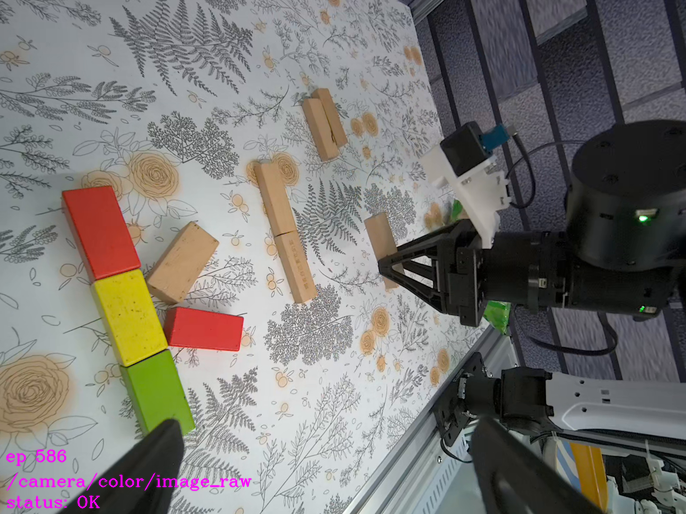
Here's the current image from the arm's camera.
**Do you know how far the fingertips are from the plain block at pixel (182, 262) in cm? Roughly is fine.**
About 19 cm straight-line.

